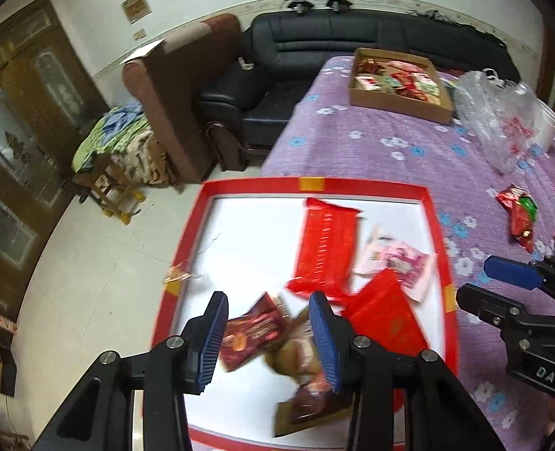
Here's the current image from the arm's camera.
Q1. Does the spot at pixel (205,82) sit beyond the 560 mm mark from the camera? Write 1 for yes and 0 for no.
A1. 1

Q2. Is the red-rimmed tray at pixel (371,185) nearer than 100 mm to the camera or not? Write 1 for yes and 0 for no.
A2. 0

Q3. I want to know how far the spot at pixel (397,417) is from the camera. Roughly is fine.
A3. 128 mm

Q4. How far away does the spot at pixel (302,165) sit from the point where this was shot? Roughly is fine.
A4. 299 mm

